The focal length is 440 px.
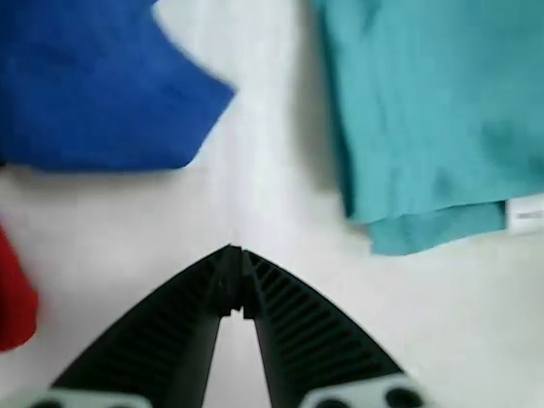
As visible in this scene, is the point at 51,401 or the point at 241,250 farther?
the point at 241,250

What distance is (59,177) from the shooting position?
16.4cm

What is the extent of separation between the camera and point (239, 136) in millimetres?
153

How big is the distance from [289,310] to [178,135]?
0.07 m

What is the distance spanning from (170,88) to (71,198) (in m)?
0.06

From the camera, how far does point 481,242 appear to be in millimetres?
158

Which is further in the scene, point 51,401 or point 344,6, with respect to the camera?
point 344,6

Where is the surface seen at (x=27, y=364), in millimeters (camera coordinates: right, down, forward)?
(-106, 69, 190)

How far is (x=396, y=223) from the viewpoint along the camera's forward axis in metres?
0.15

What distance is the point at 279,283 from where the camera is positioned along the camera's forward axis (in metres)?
0.11

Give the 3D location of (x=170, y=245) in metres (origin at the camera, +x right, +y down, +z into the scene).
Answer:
(-0.039, 0.016, 0.168)

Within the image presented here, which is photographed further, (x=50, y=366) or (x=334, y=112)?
(x=50, y=366)

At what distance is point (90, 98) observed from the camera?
0.417 feet

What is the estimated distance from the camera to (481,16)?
0.444ft

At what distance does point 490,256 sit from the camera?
0.16 meters

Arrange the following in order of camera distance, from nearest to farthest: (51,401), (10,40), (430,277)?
(51,401), (10,40), (430,277)

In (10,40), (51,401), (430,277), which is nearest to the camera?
(51,401)

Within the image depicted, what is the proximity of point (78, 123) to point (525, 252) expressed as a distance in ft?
0.51

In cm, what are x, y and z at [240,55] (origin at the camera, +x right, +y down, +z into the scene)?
(-1.0, -4.9, 14.6)

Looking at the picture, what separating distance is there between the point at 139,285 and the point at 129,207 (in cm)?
3.2

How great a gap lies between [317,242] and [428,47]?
7.5cm

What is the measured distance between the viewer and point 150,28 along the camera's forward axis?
131mm
